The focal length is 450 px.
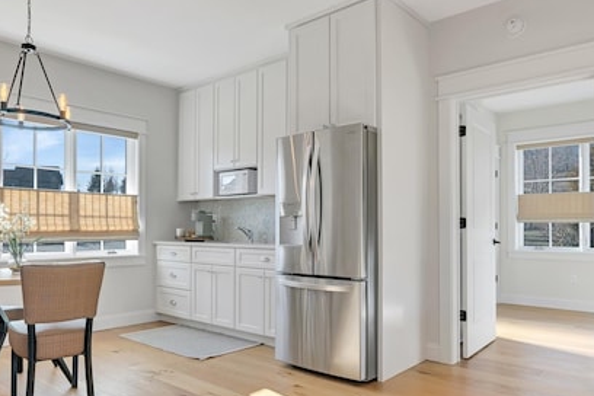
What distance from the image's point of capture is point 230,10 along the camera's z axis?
367cm

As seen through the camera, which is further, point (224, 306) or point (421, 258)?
point (224, 306)

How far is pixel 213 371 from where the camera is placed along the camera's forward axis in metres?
3.38

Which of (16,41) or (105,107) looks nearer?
(16,41)

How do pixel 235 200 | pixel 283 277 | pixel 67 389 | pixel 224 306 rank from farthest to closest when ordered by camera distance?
pixel 235 200 → pixel 224 306 → pixel 283 277 → pixel 67 389

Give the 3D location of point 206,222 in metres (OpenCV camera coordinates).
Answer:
(-1.09, 0.29, 5.32)

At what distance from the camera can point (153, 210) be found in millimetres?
5297

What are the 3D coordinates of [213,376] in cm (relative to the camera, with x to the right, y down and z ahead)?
(-63, 133, 328)

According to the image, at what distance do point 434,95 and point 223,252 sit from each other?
2410mm

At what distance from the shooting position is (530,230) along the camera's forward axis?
6907 millimetres

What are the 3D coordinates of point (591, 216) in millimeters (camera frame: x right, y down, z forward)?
(3843, 257, 6205)

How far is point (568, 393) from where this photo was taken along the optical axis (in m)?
3.05

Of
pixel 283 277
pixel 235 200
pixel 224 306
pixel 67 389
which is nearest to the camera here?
pixel 67 389

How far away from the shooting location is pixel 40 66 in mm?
4351

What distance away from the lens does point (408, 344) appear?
3.53 m

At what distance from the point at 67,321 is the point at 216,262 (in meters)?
2.00

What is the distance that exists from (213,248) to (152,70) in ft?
6.78

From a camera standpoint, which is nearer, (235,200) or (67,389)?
(67,389)

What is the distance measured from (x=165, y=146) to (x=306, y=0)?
2728mm

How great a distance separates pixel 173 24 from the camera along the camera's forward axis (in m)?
3.86

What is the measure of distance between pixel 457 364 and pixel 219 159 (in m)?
3.14

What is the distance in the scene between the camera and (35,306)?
8.00 feet

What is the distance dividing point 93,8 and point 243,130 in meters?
1.84
